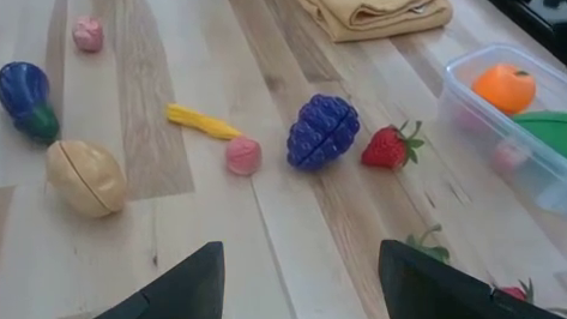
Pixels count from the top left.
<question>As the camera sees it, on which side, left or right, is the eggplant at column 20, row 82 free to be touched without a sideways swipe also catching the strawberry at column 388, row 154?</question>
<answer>left</answer>
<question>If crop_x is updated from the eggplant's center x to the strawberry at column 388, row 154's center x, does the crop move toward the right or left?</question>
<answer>right</answer>
